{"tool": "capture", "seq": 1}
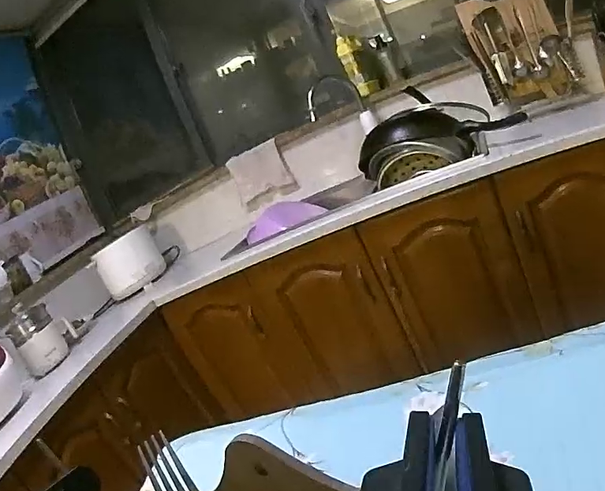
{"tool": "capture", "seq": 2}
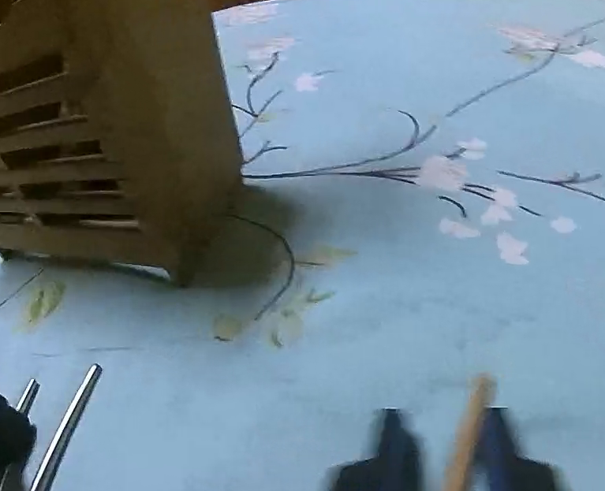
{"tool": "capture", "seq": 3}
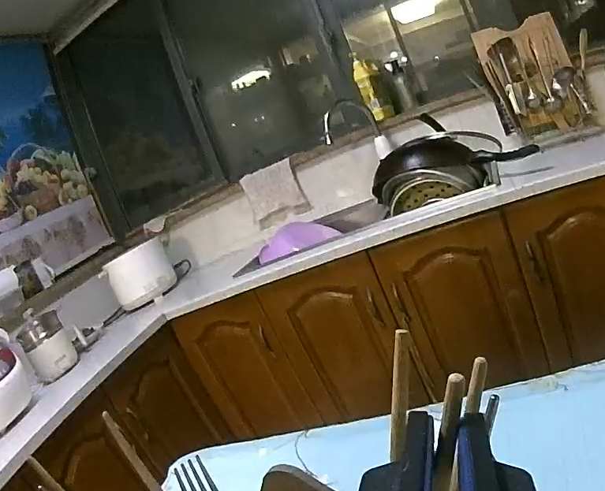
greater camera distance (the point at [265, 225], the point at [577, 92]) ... the point at [265, 225]
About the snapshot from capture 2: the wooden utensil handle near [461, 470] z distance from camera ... 0.11 m
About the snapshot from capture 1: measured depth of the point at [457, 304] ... 1.18 m
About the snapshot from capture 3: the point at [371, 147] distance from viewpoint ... 1.67 m
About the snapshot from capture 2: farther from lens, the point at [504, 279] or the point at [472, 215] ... the point at [472, 215]
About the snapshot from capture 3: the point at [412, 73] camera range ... 1.68 m
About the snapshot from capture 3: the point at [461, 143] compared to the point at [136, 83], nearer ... the point at [461, 143]
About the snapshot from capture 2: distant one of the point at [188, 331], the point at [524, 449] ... the point at [188, 331]
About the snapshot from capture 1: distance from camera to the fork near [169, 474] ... 0.22 m
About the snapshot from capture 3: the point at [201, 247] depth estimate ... 2.03 m
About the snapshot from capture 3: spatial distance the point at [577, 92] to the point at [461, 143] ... 0.42 m
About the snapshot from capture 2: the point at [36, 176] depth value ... 0.17 m
